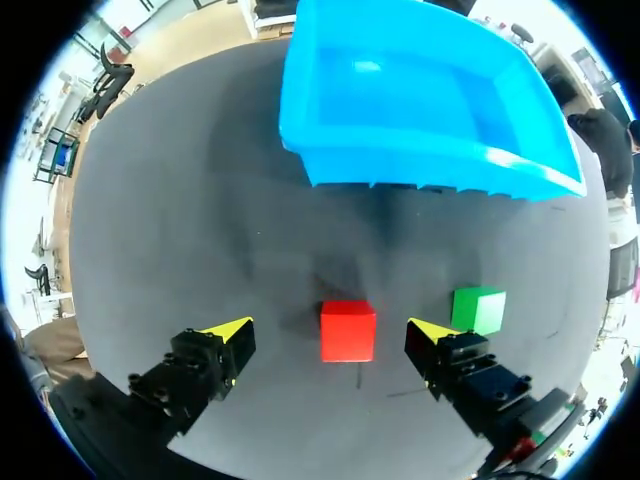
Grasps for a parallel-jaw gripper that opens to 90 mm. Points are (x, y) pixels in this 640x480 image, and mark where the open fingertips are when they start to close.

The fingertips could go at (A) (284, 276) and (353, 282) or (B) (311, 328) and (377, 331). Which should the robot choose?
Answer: B

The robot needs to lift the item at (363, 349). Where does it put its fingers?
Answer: [[305, 325], [384, 324]]

